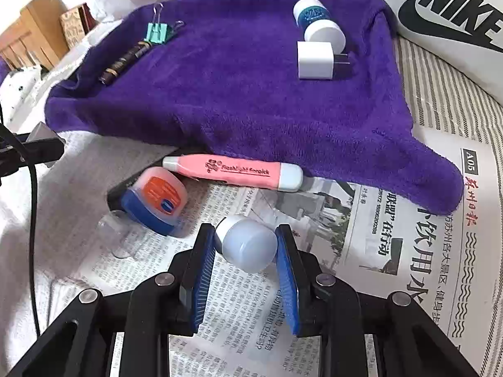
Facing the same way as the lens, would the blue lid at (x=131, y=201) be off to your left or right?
Left
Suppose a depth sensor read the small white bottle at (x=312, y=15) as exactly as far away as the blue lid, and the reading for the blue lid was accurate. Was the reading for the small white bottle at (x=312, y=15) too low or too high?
Too low
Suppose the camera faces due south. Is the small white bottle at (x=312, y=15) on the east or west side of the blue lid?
West
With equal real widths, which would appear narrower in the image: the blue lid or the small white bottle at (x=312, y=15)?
The small white bottle
